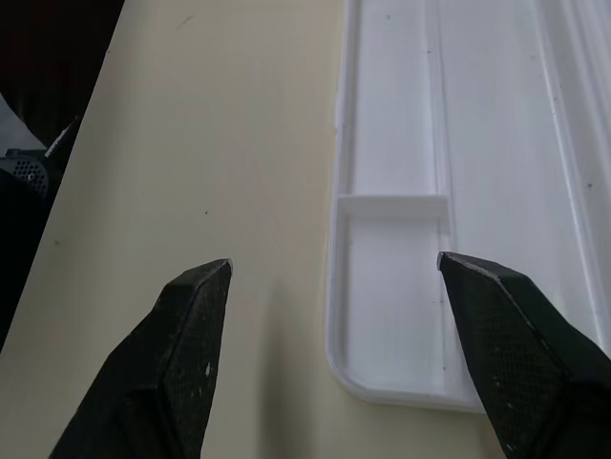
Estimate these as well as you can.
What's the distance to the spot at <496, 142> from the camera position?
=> The camera is 5.5 in from the spot at <496, 142>.
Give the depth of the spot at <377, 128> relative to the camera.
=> Depth: 6.0 in.
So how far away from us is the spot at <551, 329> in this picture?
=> Maybe 2.5 in.
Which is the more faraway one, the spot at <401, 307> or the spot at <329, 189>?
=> It's the spot at <329, 189>.
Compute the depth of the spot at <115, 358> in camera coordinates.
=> It's 2.5 in away.
